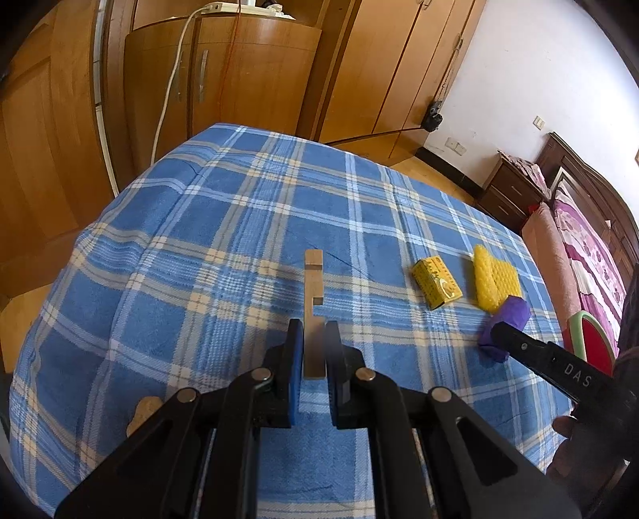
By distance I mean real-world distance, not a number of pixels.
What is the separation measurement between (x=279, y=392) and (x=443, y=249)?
0.226 m

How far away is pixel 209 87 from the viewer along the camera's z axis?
46.1 cm

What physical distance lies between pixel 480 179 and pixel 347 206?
211.0 cm

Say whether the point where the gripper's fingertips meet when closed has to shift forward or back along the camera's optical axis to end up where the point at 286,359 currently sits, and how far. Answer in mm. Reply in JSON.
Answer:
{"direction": "back", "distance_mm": 48}

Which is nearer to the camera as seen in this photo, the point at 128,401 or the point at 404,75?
the point at 128,401

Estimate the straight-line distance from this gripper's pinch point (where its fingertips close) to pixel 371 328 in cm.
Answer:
4.5

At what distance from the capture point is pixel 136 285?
12.5cm

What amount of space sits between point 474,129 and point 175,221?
220.6cm

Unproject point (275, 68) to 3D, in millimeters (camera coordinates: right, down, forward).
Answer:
(-110, -522, 496)

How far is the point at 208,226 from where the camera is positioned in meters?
0.174

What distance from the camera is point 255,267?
0.536ft

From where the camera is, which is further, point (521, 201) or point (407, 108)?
point (521, 201)

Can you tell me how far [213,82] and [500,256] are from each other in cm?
70.2

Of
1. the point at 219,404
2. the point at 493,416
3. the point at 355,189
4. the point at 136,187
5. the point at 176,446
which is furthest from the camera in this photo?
the point at 355,189

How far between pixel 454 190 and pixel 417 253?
6.390ft

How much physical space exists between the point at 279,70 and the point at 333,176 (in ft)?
1.657

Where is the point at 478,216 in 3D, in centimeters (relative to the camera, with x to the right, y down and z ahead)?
(25.4, -7.4, 32.0)

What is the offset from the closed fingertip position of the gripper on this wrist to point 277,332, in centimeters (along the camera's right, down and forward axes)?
(-2.3, 0.5, 0.9)

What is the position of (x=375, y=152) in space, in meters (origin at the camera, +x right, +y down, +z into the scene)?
(0.313, -0.592, 1.182)

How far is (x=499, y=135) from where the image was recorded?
4.470 feet

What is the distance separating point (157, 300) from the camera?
127mm

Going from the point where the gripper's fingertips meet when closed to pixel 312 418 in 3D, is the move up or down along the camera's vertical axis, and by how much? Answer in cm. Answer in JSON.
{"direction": "down", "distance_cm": 4.7}

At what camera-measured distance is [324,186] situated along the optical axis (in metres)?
0.244

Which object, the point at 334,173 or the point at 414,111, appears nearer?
the point at 334,173

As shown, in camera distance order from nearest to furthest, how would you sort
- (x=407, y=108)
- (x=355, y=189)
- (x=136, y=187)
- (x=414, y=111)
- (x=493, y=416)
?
(x=493, y=416) < (x=136, y=187) < (x=355, y=189) < (x=407, y=108) < (x=414, y=111)

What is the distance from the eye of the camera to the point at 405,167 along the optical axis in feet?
5.605

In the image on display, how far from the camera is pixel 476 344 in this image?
16.8 centimetres
